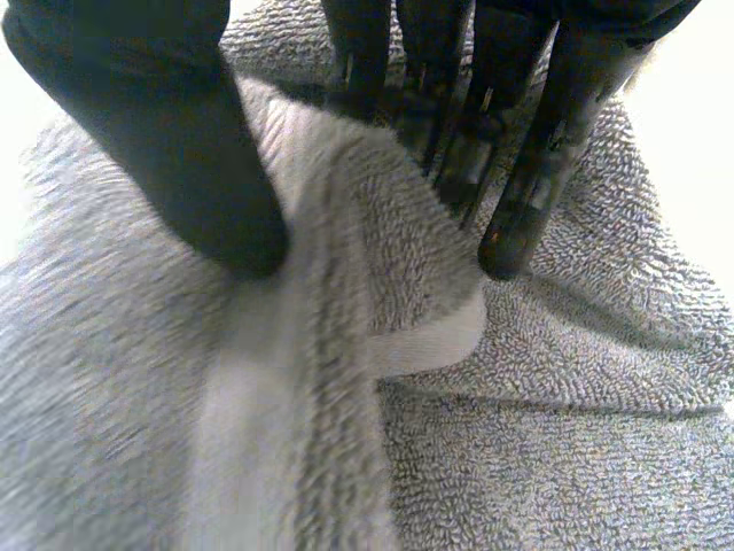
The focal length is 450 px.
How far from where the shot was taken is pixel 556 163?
11.8 cm

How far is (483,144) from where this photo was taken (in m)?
0.13
